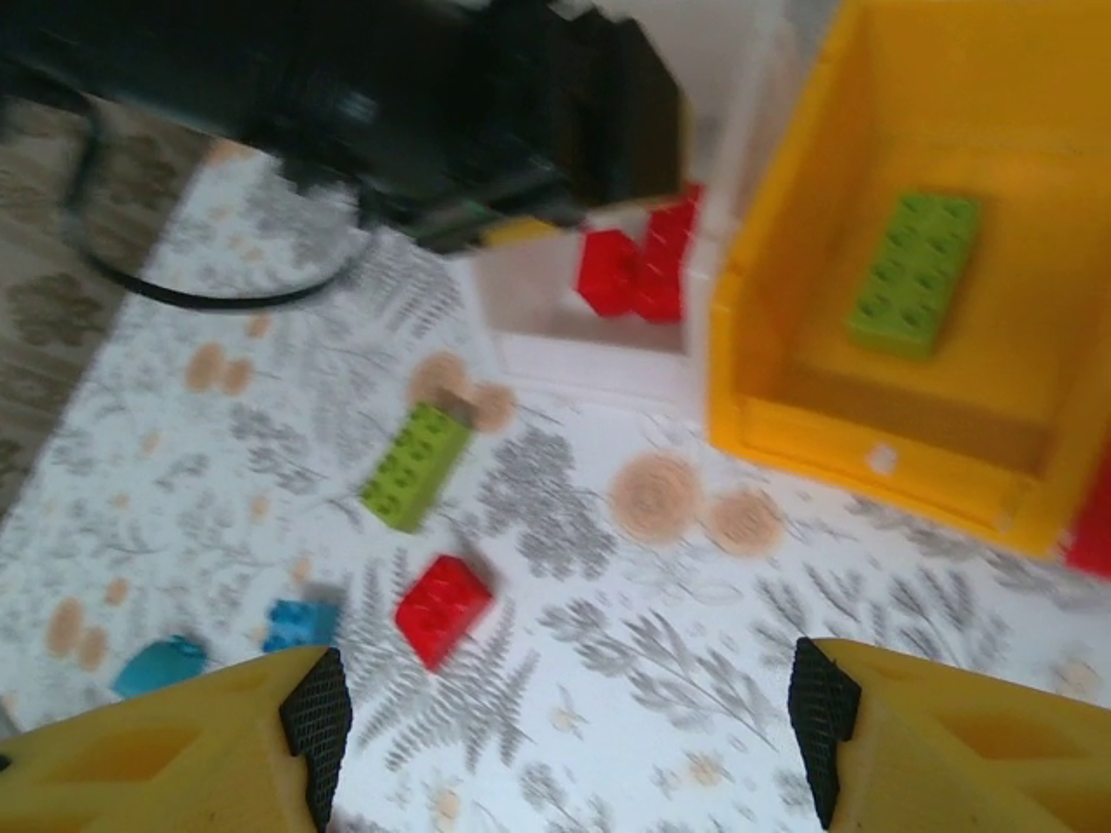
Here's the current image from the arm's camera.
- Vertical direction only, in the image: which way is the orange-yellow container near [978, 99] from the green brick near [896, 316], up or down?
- Up
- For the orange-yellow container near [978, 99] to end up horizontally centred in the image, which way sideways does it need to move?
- Left
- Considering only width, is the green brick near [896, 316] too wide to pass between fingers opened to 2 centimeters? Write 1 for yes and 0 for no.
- 1
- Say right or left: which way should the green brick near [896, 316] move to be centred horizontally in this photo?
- Left
